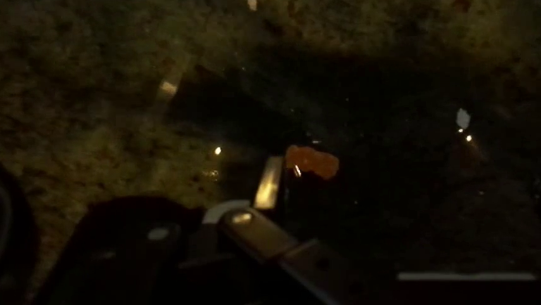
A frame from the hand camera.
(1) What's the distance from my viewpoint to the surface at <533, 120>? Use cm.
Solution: 23.8 centimeters
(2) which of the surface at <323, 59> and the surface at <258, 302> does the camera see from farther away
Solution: the surface at <323, 59>
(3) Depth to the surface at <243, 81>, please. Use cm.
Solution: 23.3 centimeters
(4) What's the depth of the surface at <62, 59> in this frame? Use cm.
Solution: 22.9 centimeters
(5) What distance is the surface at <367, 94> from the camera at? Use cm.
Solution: 23.3 centimeters
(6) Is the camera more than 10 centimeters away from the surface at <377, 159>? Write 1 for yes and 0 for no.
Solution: 1
